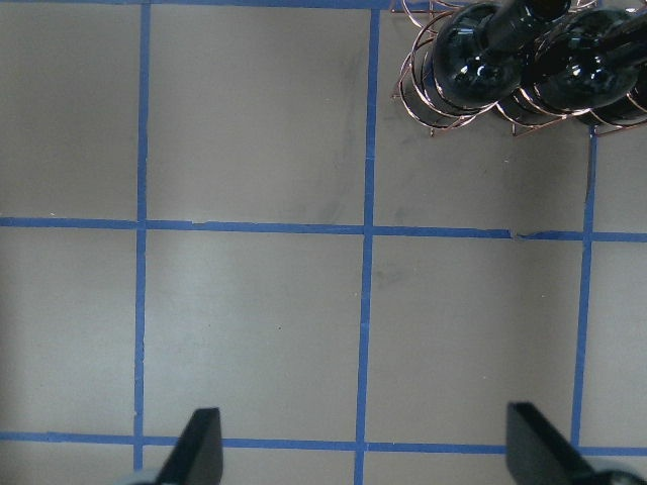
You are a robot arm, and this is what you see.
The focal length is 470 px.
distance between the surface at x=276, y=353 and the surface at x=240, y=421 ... 8.7 centimeters
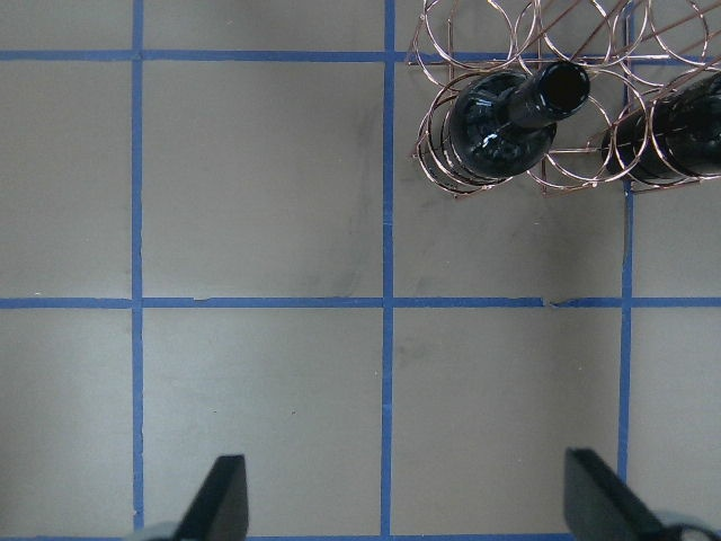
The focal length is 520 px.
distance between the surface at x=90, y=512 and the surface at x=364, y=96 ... 48.8 centimeters
